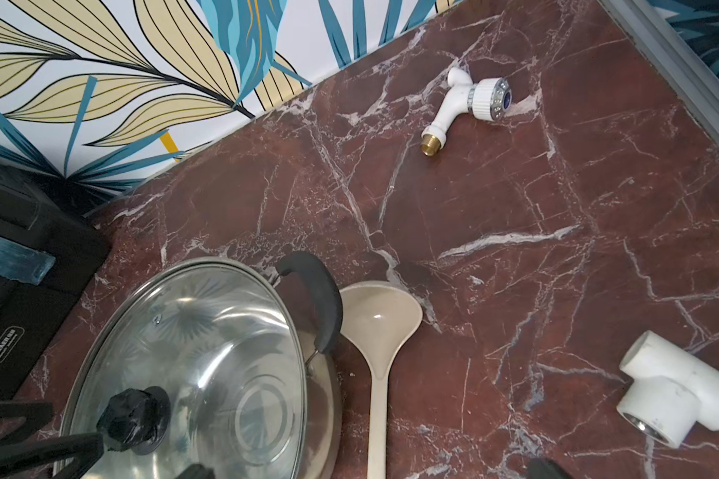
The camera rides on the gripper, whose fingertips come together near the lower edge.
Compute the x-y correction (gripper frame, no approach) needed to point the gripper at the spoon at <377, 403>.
9 millimetres right, 160 millimetres down

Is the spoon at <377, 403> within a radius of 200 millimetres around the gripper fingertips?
no

